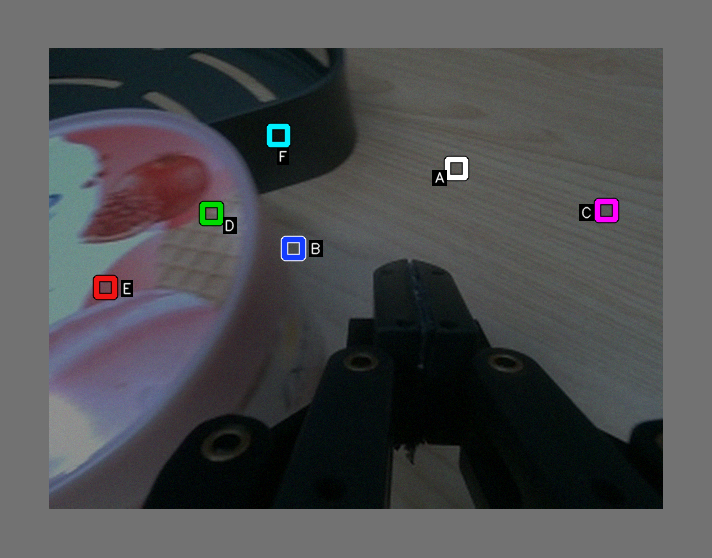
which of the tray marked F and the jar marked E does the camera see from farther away The tray is further.
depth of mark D Close to 0.089 meters.
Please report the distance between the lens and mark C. Around 0.157 meters.
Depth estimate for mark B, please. That's 0.167 meters.
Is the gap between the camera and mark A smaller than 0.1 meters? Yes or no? no
